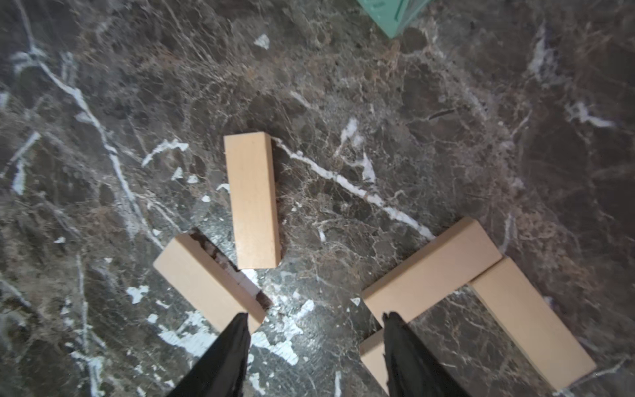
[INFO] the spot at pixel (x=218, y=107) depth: 6.5 inches
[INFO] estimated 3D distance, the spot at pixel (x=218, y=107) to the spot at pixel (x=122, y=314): 7.3 inches
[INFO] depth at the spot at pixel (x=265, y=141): 5.9 inches
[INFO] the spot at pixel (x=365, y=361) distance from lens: 6.3 inches
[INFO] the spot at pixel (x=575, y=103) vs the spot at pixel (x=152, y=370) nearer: the spot at pixel (x=575, y=103)
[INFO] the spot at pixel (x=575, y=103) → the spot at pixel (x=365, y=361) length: 8.3 inches
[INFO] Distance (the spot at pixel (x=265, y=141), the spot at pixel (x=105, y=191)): 5.7 inches
